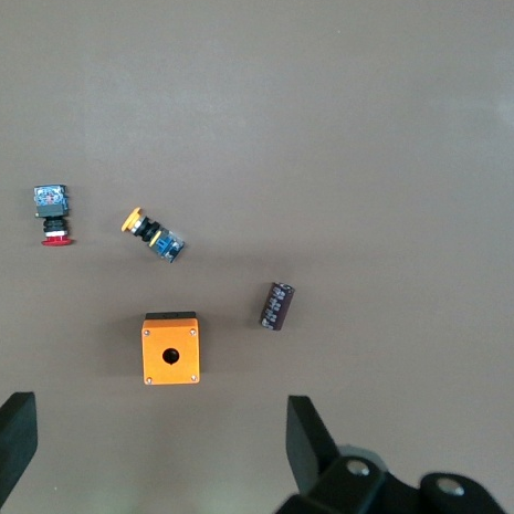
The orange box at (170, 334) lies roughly 386 millimetres from the fingertips.
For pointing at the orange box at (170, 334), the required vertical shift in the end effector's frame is down.
